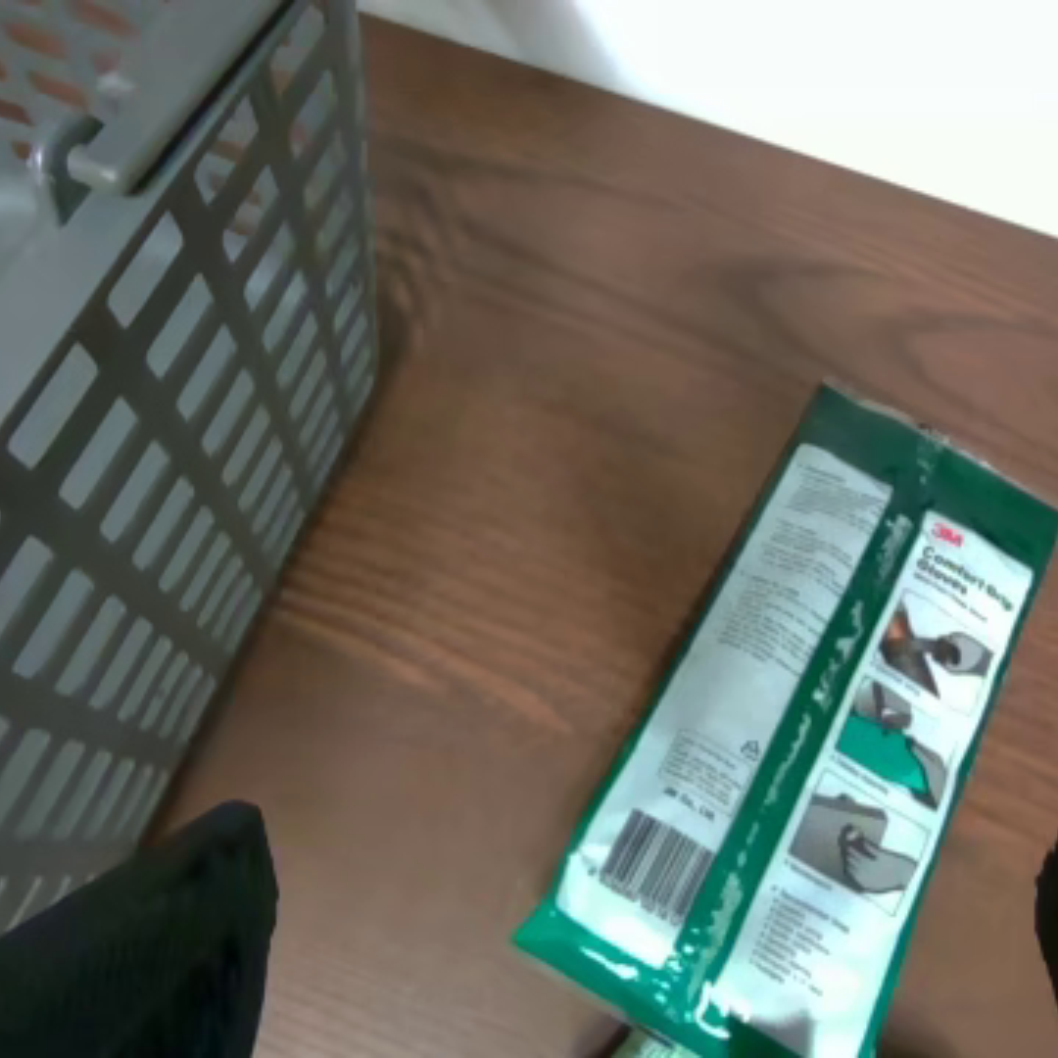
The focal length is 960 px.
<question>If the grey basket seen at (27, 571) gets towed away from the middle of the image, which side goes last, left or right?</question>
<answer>right</answer>
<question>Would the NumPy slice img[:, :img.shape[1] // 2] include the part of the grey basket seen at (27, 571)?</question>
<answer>yes</answer>
